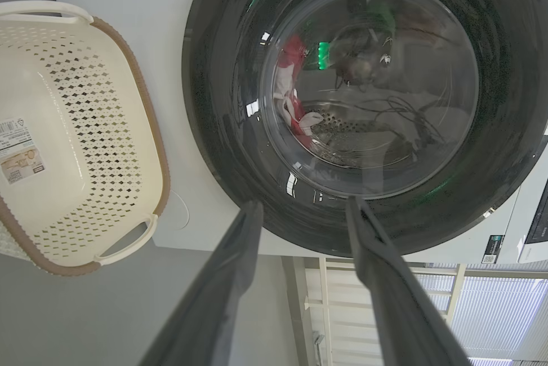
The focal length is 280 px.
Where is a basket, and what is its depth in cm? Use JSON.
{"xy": [60, 176], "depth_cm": 38.9}
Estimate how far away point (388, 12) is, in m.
0.329
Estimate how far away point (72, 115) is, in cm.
39.8
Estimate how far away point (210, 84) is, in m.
0.337
